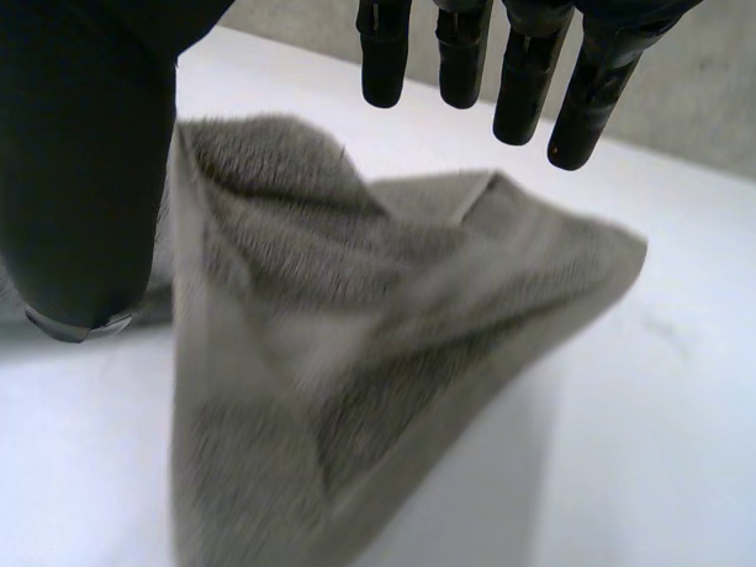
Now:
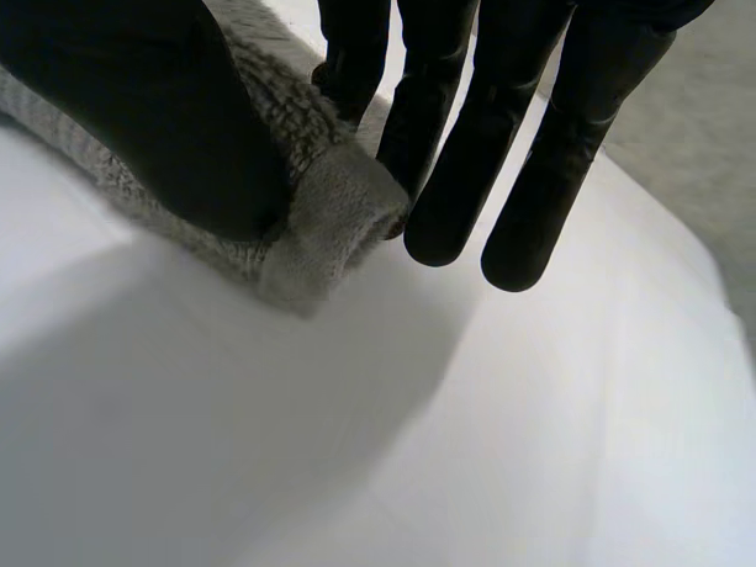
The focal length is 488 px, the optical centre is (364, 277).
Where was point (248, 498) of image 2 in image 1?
out of view
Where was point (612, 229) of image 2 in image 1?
out of view
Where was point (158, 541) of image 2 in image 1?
out of view
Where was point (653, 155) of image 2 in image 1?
out of view
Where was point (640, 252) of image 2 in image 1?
out of view
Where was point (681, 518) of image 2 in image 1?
out of view
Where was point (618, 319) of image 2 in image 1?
out of view
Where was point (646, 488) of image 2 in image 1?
out of view
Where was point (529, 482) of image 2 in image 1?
out of view
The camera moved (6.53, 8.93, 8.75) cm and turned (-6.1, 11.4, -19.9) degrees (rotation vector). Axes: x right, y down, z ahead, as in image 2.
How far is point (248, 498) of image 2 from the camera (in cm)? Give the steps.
Match in image 1: out of view, so can't triangulate
Estimated depth ≈ 10.9 cm
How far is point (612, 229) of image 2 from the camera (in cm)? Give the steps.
Match in image 1: out of view, so can't triangulate
Estimated depth ≈ 37.4 cm
